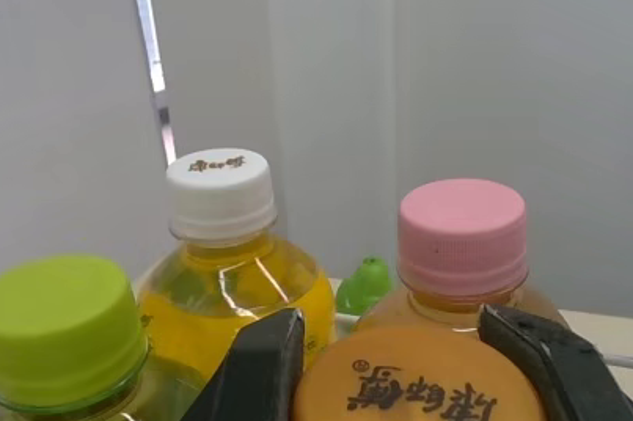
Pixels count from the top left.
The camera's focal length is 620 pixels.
### Tell me if the white cap would slide into a 6 centimetres opening without touching the sides. True or false?
True.

### If I drew a straight line from the yellow bottle at (231, 274) to the white cap at (220, 186), how long would it be?
It's about 2.9 centimetres.

### Distance of the white cap from the lens?
I'd estimate 16.5 centimetres.

